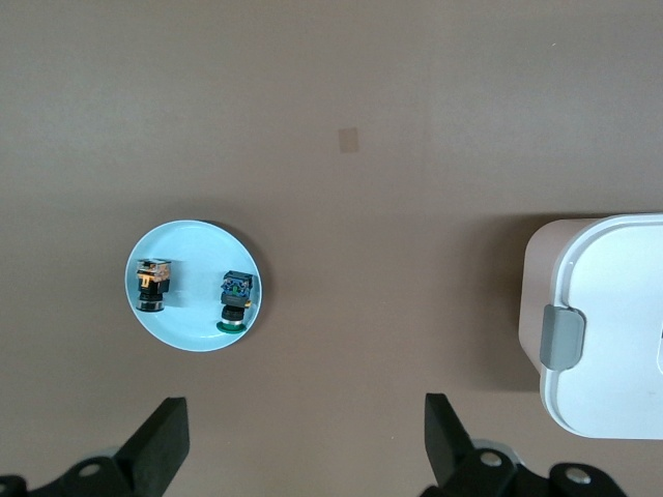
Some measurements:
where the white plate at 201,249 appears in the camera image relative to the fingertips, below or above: above
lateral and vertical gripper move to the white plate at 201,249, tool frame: 0.167 m left, 0.035 m up
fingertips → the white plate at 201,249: 0.409 m
